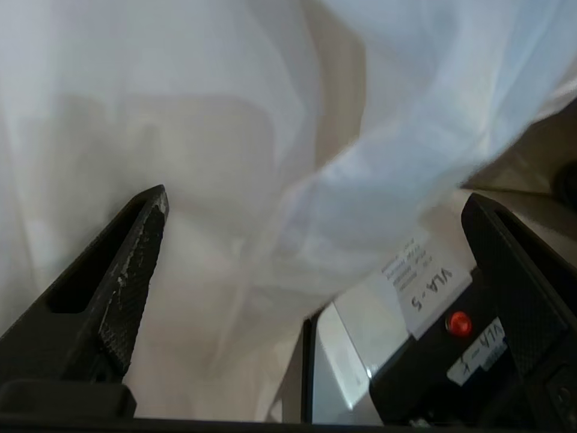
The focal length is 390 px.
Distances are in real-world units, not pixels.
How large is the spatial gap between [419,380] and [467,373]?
2.28 inches

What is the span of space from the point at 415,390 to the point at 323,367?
105mm

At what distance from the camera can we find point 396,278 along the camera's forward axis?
0.471 meters

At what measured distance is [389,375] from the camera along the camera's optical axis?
0.439 m

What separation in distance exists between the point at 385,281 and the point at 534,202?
0.711 ft

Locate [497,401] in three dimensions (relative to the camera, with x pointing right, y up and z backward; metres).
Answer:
(0.242, -0.214, -0.448)

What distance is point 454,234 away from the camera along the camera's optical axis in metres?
0.488

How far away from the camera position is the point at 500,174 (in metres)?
0.739

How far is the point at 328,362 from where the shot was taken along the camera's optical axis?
1.461 ft

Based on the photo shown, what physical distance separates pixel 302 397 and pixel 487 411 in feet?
0.701

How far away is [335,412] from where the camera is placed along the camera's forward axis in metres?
0.437

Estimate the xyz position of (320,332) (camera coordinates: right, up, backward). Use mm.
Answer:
(36, -135, -451)

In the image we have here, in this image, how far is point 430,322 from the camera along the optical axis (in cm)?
45.6

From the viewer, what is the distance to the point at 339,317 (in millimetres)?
456

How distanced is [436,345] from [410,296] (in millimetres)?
62

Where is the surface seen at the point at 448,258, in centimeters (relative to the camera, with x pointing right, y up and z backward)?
(19.7, -5.1, -48.0)

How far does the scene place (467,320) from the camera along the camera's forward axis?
45.7 cm

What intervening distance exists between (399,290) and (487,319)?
0.107 m
